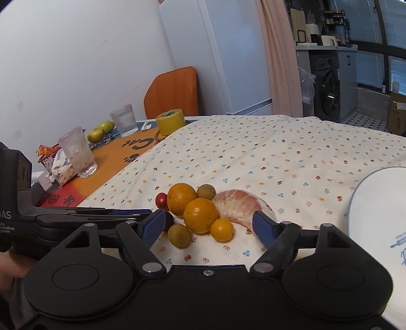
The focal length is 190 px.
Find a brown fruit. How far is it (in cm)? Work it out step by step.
Position in the image: (179, 235)
Opposite edges: (170, 227), (188, 245)
Apparent span = √((188 - 170)² + (245 - 227)²) = 25 px
True span ≈ 2.8 cm
Depth = focal length × true span / apparent span = 190 × 2.8 / 25 = 21.3 cm
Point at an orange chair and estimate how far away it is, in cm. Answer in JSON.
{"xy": [173, 91], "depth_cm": 110.2}
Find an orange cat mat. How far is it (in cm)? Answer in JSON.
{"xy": [132, 150], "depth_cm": 49.5}
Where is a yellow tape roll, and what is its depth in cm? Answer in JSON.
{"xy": [170, 121], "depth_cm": 49.6}
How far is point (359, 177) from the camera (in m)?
0.21
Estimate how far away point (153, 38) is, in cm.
105.9
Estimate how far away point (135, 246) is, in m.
0.07
